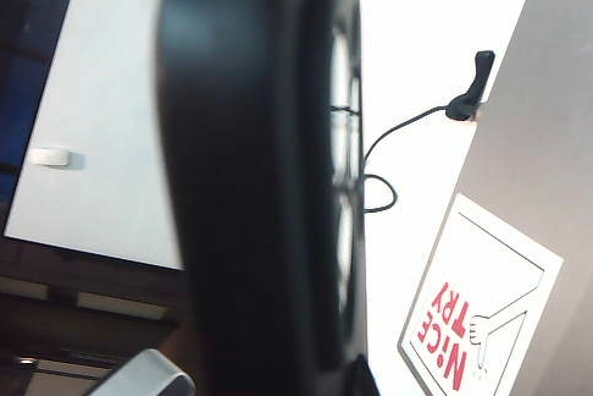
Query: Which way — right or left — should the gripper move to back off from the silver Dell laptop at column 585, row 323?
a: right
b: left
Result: b
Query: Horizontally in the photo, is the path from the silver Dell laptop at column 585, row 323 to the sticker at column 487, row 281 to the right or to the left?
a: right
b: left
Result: b
